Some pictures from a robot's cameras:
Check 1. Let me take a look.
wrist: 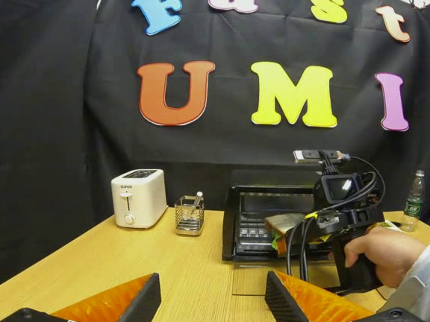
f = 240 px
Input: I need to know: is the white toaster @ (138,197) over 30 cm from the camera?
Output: yes
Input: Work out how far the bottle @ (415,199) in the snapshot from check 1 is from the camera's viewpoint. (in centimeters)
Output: 53.2 cm
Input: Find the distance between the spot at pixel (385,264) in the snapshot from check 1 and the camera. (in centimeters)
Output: 19.8 cm
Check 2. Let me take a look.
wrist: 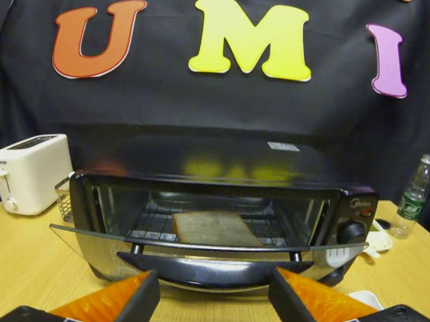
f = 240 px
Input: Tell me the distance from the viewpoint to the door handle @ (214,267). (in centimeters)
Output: 14.3 cm
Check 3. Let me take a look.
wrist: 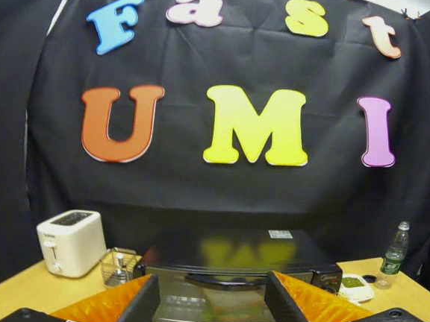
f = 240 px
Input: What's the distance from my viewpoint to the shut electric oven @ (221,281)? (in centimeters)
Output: 29.6 cm
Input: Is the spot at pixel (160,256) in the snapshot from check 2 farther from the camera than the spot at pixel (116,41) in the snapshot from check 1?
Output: no
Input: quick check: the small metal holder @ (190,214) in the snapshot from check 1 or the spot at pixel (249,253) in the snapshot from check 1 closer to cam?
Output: the spot at pixel (249,253) in the snapshot from check 1
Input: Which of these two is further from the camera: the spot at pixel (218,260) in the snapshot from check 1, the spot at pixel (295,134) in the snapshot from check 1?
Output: the spot at pixel (295,134) in the snapshot from check 1
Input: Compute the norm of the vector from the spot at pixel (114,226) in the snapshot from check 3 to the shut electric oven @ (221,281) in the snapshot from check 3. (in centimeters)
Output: 59.6 cm
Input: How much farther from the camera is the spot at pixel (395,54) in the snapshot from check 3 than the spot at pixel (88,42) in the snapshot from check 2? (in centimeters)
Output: 16.7 cm
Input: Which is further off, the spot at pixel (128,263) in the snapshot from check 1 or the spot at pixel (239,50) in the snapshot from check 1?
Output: the spot at pixel (239,50) in the snapshot from check 1
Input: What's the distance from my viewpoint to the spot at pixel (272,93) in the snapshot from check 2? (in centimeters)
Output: 62.9 cm
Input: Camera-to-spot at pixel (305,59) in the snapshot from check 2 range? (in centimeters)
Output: 60.5 cm
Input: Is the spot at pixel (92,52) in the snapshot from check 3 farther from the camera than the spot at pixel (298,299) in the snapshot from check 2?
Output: yes
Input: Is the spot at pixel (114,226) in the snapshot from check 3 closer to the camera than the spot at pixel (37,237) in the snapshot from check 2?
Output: no
